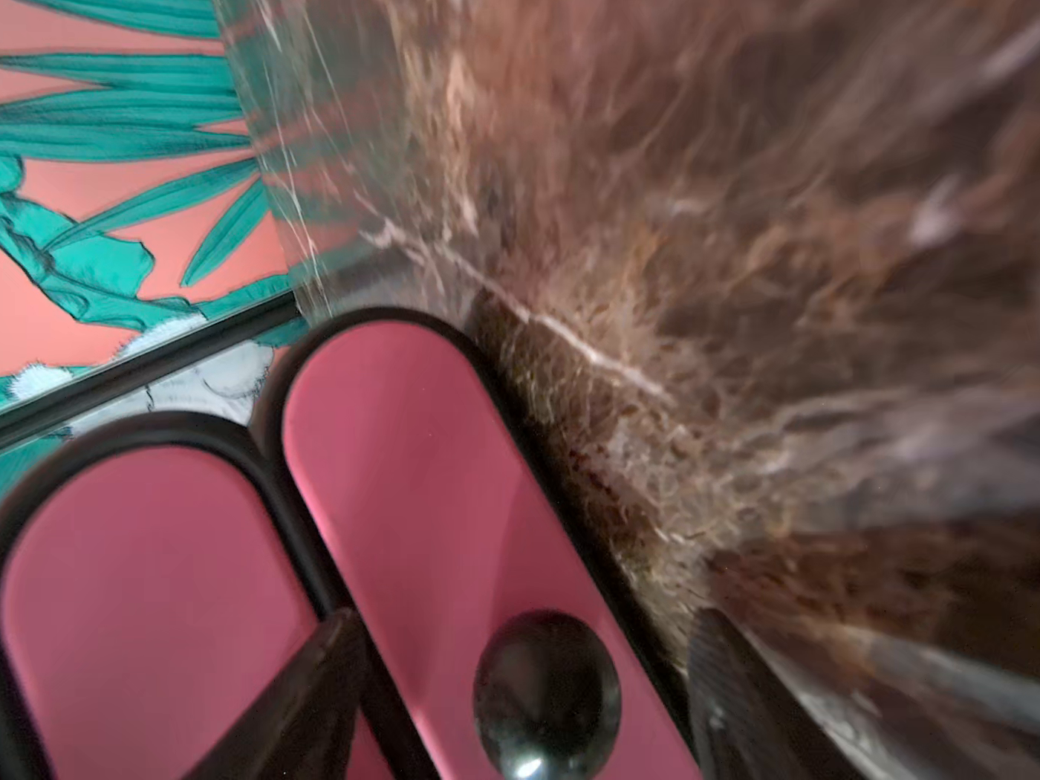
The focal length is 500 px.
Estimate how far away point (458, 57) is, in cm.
9.4
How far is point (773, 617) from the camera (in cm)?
8.6
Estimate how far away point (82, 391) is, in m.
0.580
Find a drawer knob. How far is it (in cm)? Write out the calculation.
Position in the image: (545, 691)
Opposite edges: (473, 695), (621, 695)
Apparent size = 621 − 473 = 148 px
True size ≈ 3.0 cm
Depth = focal length × true size / apparent size = 500 × 3.0 / 148 = 10.1 cm
